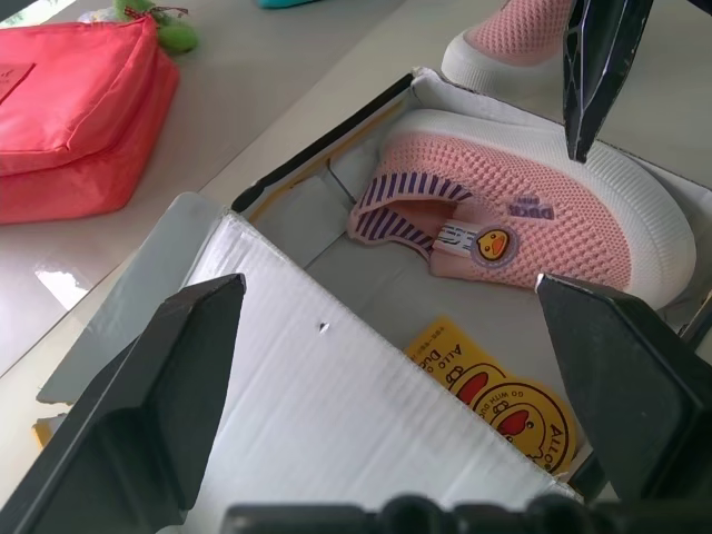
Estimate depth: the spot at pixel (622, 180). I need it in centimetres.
roughly 18.4 centimetres
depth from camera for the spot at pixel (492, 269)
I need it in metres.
roughly 0.219 metres
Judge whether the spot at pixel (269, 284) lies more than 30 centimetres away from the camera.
no
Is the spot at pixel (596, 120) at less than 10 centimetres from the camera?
no
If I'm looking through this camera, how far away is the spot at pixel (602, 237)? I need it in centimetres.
roughly 18.9 centimetres
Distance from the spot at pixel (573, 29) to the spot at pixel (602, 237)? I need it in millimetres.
roughly 89 millimetres
